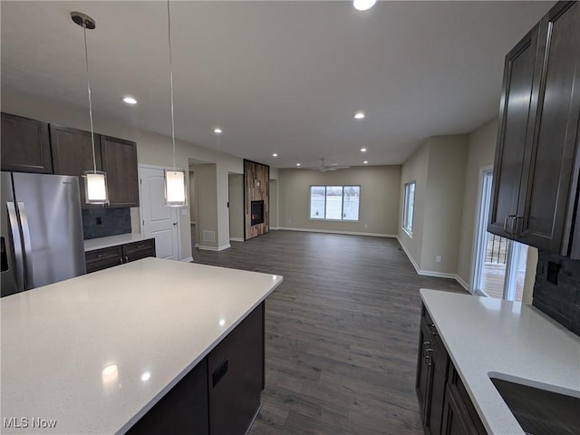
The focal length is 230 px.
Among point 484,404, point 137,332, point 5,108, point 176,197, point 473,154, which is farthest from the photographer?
point 473,154

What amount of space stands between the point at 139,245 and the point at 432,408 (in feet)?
12.1

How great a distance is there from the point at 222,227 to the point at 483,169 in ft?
18.8

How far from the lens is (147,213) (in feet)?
13.8

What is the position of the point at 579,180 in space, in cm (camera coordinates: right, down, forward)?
(111, -14, 89)

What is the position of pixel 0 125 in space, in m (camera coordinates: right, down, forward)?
(-2.73, -0.87, 2.21)

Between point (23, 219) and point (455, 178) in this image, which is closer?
point (23, 219)

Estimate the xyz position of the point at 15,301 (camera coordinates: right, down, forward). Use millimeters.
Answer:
(-1626, 497, 1387)

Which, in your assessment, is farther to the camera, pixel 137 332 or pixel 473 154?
pixel 473 154

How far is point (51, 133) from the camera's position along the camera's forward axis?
8.49ft

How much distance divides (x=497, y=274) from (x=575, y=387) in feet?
12.5

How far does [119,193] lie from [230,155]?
3683 millimetres

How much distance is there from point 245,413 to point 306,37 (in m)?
2.62

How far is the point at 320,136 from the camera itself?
14.6 ft

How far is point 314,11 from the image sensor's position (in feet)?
4.70

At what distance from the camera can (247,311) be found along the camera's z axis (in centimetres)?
133

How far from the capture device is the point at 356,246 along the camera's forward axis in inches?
279

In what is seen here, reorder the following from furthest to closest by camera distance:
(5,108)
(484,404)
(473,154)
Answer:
(473,154) → (5,108) → (484,404)

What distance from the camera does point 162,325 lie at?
116cm

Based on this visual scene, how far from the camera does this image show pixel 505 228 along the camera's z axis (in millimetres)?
1337

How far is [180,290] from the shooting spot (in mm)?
1589

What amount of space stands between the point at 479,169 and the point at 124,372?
183 inches

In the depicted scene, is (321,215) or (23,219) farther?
(321,215)
